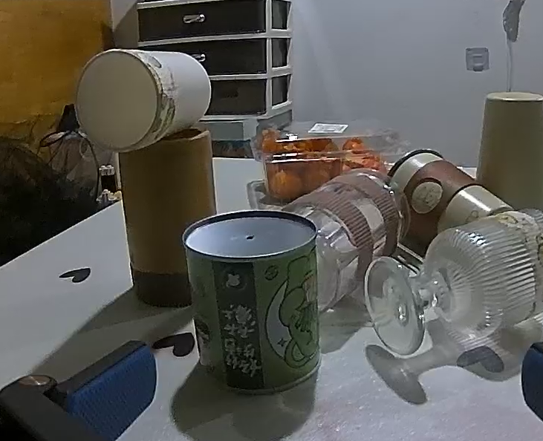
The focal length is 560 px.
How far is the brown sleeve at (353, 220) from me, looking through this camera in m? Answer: About 0.364 metres.
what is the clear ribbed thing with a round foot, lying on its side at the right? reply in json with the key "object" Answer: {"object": "stemmed glass"}
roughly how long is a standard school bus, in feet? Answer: about 35 to 45 feet
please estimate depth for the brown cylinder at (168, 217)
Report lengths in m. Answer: It's about 0.378 metres away.
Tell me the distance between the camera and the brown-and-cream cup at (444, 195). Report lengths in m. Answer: 0.422 metres from the camera.
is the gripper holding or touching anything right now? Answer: no, its fingers are open and not holding or touching anything.
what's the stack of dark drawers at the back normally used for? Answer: it's used for storing and organizing small things.
